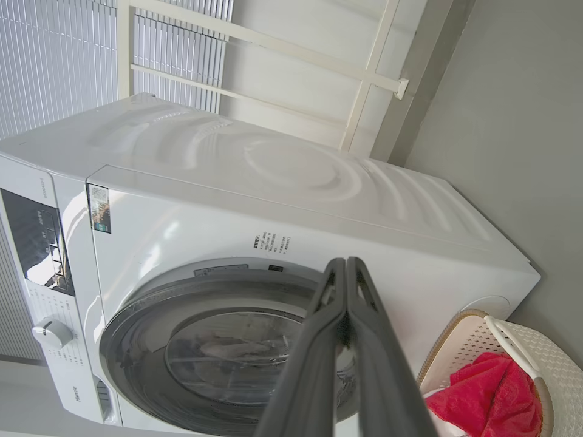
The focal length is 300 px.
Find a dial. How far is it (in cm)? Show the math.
Location: (51, 333)
Opposite edges: (42, 320), (63, 346)
Apparent span = √((63 − 42)² + (346 − 320)²) = 33 px
Physical span ≈ 5.4 cm
Depth = focal length × physical span ÷ apparent span = 300 × 5.4 ÷ 33 = 49.1 cm
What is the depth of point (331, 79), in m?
1.27
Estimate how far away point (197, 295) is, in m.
0.41
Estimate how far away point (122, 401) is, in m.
0.58
